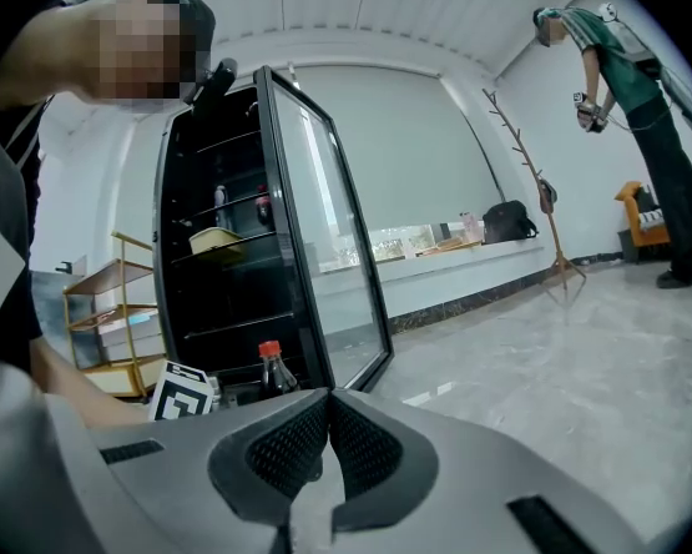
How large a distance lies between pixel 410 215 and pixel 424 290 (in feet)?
1.89

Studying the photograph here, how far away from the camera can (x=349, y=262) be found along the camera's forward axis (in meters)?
0.57

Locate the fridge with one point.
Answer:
[225,307]

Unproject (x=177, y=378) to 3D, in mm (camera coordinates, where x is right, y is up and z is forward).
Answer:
(-179, -106, 139)

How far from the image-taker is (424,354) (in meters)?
0.62

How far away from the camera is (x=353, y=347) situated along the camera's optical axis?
47.8cm

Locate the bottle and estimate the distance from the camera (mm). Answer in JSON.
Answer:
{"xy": [272, 368], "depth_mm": 232}

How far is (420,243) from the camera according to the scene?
126.9cm

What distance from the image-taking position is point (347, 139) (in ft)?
4.11

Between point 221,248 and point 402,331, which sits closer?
point 221,248

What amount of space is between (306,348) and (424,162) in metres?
1.62

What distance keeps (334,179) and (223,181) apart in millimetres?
464

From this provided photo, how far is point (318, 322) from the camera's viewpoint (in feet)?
1.12

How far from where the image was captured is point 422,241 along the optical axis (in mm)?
1273

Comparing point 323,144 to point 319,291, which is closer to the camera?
point 319,291

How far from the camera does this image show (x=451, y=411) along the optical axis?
0.31 m

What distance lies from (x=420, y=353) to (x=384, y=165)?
126.7cm

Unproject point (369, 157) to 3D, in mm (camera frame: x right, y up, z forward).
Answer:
(180, 868, 1263)

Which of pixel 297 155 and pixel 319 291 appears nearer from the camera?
pixel 319 291
